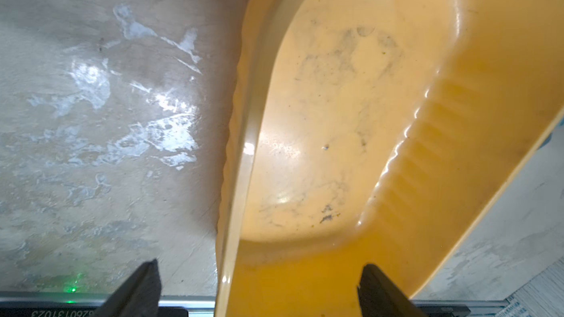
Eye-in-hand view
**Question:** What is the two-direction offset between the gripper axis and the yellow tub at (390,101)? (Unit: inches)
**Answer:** 3.3 in to the right, then 0.8 in up.

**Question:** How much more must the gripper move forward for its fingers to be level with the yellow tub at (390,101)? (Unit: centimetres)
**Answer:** 10.5 cm.

